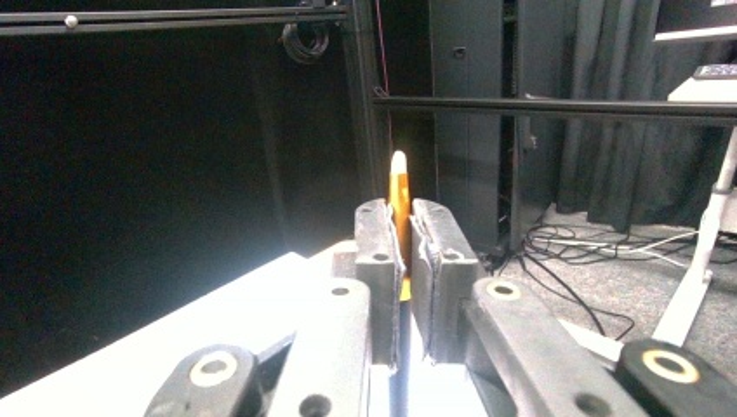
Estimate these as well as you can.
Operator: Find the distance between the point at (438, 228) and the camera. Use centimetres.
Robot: About 9.1 cm.
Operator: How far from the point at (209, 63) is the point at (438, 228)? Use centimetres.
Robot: Best guess: 110.4 cm.
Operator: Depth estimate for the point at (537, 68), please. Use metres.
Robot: The depth is 1.380 m.
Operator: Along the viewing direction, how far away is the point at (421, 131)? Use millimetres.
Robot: I'd say 1463 mm.
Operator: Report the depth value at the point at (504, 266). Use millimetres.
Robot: 1625 mm or so.
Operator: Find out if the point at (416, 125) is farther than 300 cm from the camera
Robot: No.
